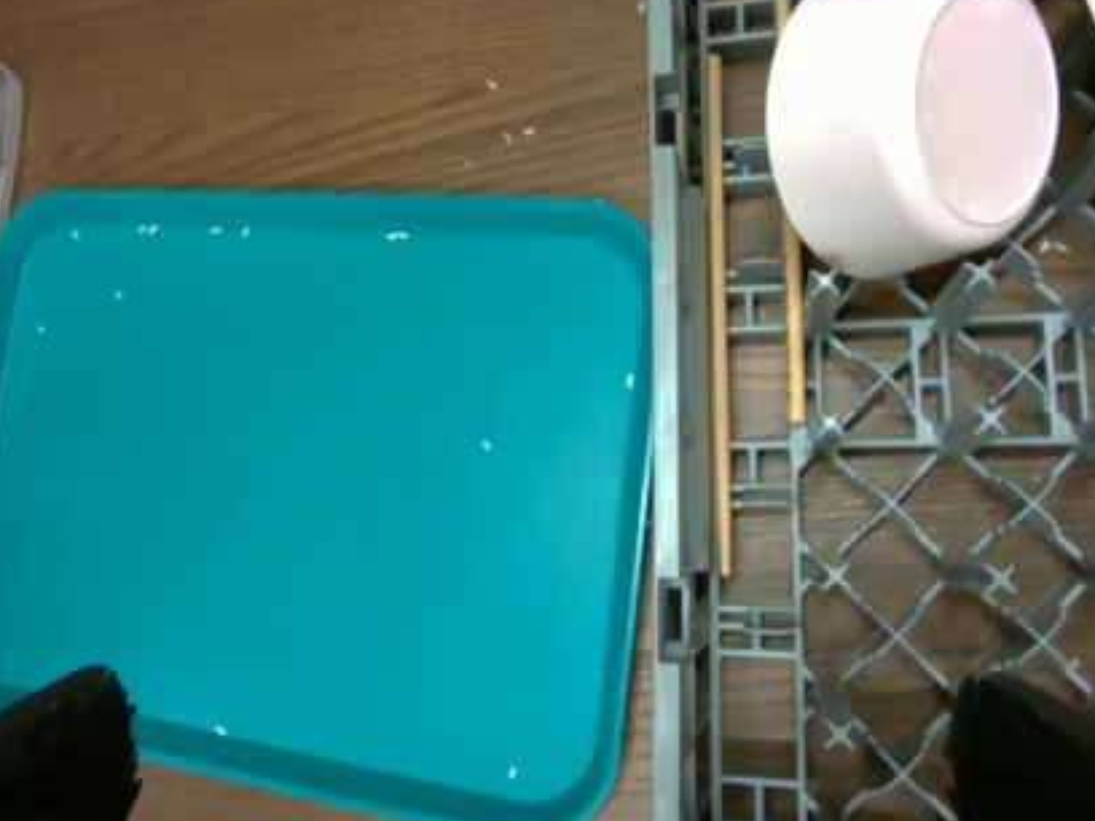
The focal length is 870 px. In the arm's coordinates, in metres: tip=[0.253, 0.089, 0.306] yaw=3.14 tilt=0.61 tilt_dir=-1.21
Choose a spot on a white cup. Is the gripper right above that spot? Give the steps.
White cup: pixel (911, 97)
Going straight down, the gripper lands at: (705, 577)
Gap right in the picture ≈ 0.075 m
Gap up in the picture ≈ 0.157 m
Picture right, in the arm's axes = (cos(yaw), sin(yaw)) = (cos(3.14), sin(3.14)) = (-1.000, 0.002)
Picture up, in the arm's axes = (-sin(yaw), cos(yaw)) = (-0.002, -1.000)
Move = gap right × picture right + gap up × picture up = 0.075 × (-1.000, 0.002) + 0.157 × (-0.002, -1.000) = (-0.075, -0.157) m
Target = tip + move = (0.253, 0.089) + (-0.075, -0.157) = (0.178, -0.068) m
Length of the move = √((-0.075)² + (-0.157)²) = 0.174 m
Lined up (within 0.02 m)? 0.174 ≥ 0.02, so no
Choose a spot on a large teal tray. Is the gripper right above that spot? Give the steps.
Large teal tray: pixel (301, 446)
Going straight down, the gripper lands at: (705, 577)
Gap right in the picture ≈ -0.213 m
Gap up in the picture ≈ 0.061 m
Picture right, in the arm's axes = (cos(yaw), sin(yaw)) = (cos(3.14), sin(3.14)) = (-1.000, 0.002)
Picture up, in the arm's axes = (-sin(yaw), cos(yaw)) = (-0.002, -1.000)
Move = gap right × picture right + gap up × picture up = -0.213 × (-1.000, 0.002) + 0.061 × (-0.002, -1.000) = (0.213, -0.061) m
Target = tip + move = (0.253, 0.089) + (0.213, -0.061) = (0.466, 0.028) m
Length of the move = √(0.213² + (-0.061)²) = 0.222 m
Lined up (within 0.02 m)? 0.222 ≥ 0.02, so no
